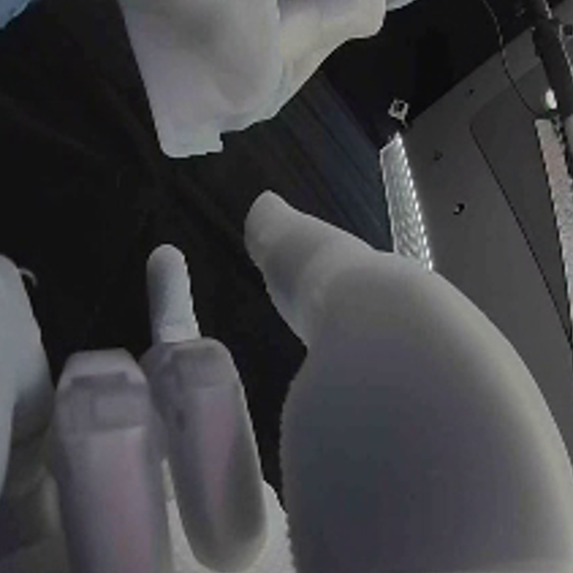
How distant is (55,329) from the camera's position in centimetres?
54.2

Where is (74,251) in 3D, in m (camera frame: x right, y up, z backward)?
(-0.398, 0.058, -0.616)

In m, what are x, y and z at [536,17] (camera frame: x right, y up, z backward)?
(0.444, 0.388, -0.502)

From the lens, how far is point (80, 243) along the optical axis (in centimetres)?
63.2

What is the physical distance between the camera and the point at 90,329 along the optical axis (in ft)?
1.953

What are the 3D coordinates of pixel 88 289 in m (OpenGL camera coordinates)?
(-0.368, 0.000, -0.617)

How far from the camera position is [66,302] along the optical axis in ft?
1.881

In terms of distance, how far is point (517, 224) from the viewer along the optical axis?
1742 mm

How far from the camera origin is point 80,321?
0.585 m

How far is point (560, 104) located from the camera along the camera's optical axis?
471 mm

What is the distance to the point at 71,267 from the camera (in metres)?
0.602

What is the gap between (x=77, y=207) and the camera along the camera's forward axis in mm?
649
